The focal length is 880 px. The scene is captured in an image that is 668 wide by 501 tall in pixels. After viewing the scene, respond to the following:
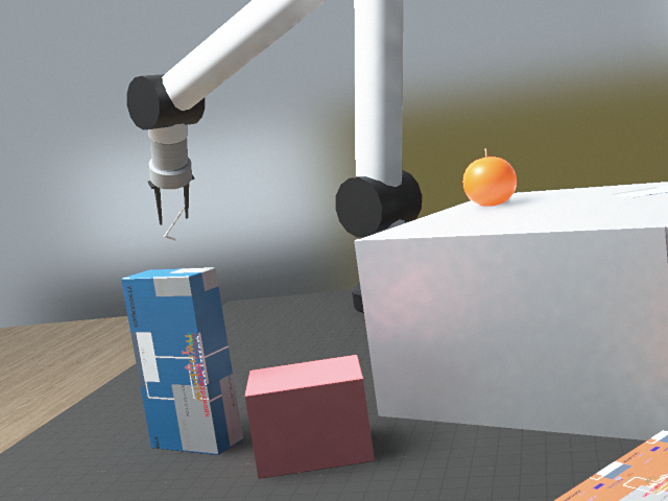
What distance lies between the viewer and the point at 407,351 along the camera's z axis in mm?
881

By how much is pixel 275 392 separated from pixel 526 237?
265 mm

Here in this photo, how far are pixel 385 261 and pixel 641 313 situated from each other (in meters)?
0.253

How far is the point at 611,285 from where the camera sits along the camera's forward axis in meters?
0.748

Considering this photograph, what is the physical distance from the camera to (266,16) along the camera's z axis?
1416 millimetres

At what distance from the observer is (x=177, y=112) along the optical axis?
1.588 meters

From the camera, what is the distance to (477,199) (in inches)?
39.67

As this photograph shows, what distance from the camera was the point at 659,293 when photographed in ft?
2.383

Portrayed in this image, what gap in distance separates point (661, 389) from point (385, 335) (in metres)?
0.274

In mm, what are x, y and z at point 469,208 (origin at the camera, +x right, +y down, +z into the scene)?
(160, -50, 1033)

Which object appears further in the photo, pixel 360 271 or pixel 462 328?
pixel 360 271

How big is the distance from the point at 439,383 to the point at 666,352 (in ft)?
0.739

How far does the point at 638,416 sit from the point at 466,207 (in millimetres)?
366

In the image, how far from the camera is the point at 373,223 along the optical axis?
137.0 centimetres

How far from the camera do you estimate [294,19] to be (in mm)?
1416

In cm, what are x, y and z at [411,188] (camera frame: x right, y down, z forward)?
(12.6, -10.0, 141.2)

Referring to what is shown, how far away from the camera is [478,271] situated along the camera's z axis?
818 millimetres

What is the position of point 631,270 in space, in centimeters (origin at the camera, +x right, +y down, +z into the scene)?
(25.2, 1.7, 73.5)

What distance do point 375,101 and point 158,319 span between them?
603mm
